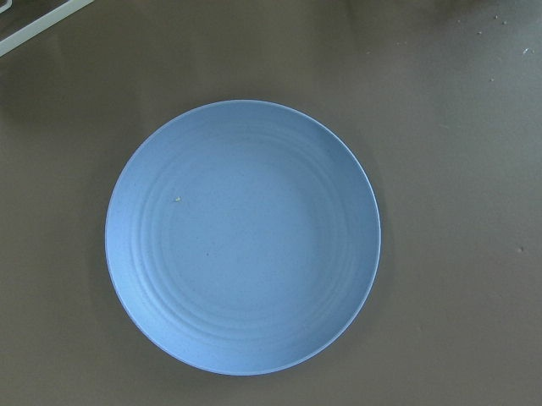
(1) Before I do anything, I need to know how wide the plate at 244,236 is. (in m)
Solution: 0.23 m.
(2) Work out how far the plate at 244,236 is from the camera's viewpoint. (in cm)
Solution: 35 cm.
